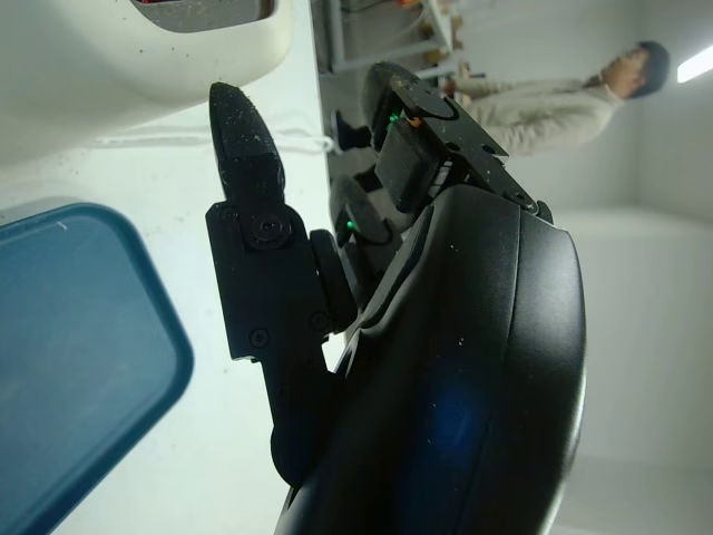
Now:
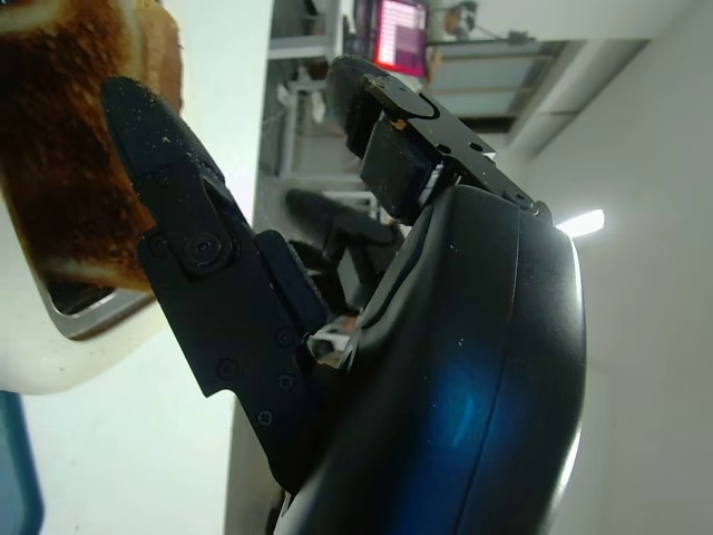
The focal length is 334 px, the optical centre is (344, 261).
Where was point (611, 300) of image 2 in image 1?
out of view
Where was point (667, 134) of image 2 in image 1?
out of view
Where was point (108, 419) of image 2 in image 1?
hidden
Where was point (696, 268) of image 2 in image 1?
out of view
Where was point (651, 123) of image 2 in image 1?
out of view
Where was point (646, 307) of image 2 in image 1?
out of view
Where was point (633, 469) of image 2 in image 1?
out of view
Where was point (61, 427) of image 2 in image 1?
[189, 280]
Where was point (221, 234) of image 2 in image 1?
on the gripper
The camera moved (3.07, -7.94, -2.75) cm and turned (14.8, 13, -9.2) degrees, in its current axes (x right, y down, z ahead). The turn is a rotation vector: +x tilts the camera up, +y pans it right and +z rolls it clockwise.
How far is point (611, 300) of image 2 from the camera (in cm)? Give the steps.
Same point in image 1: out of view, so can't triangulate
Depth ~ 303.4 cm
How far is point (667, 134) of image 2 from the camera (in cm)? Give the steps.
Same point in image 1: out of view, so can't triangulate
Depth ~ 259.4 cm
